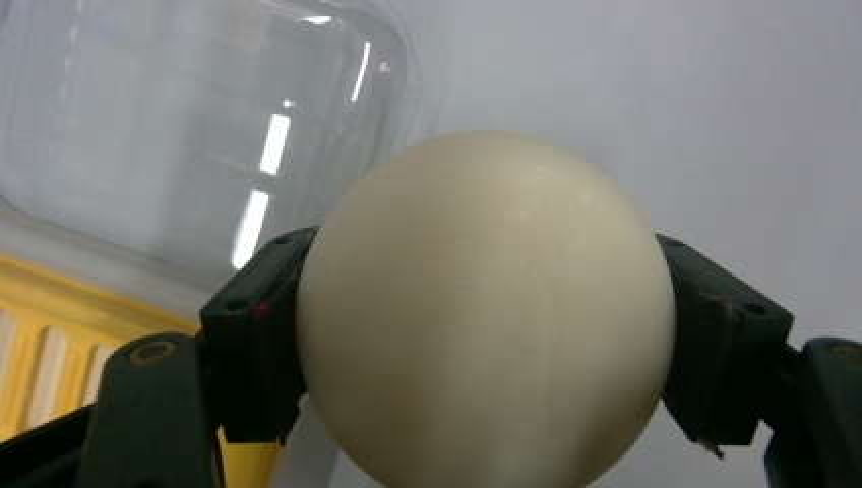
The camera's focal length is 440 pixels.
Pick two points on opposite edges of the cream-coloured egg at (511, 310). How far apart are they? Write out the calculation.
Real size ~ 6.3 cm
Endpoints: (299, 310), (673, 310)
Apparent size = 673 - 299 = 374 px
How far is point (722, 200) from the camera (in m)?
0.134
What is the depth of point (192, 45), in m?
0.137
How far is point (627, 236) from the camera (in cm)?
7.0
